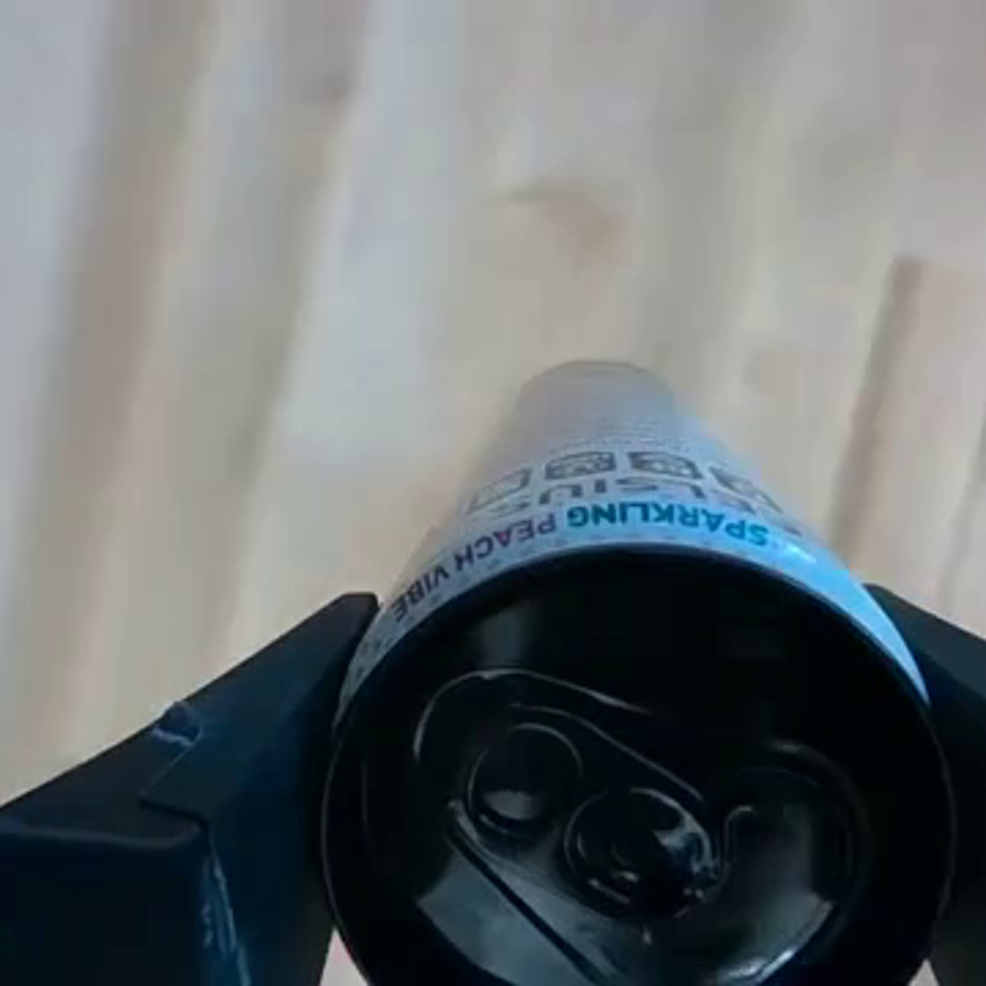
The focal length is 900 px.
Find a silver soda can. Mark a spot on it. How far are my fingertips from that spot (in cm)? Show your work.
Where the fingertips would meet: at (623, 641), depth ~ 10.9 cm
Silver soda can: at (636, 790), depth ~ 7.7 cm
Forward = object depth - fingertip depth = 7.7 - 10.9 = -3.2 cm
Right of the fingertips ~ -0.2 cm
Down from the fingertips ~ 0.8 cm
Distance = sqrt(forward**2 + right**2 + down**2) = sqrt((-3.2)**2 + (-0.2)**2 + 0.8**2) = 3.3 cm
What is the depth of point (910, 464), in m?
0.291
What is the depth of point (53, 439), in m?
0.273
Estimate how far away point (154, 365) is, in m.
0.273
